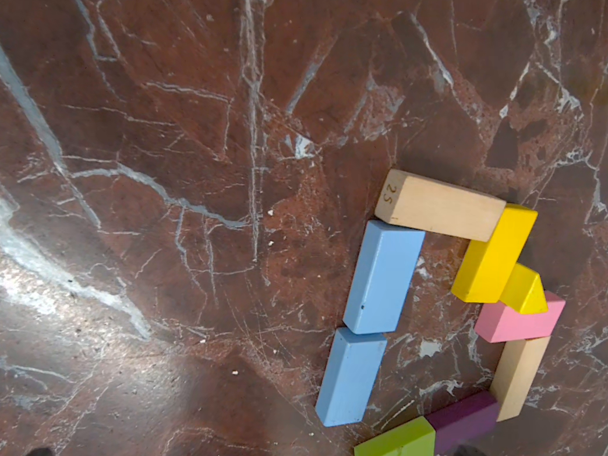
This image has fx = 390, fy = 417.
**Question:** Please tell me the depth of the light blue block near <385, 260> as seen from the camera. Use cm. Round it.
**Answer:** 21 centimeters

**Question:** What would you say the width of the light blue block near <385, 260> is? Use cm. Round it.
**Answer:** 3 centimeters

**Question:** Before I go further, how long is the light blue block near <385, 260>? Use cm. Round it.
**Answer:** 6 centimeters

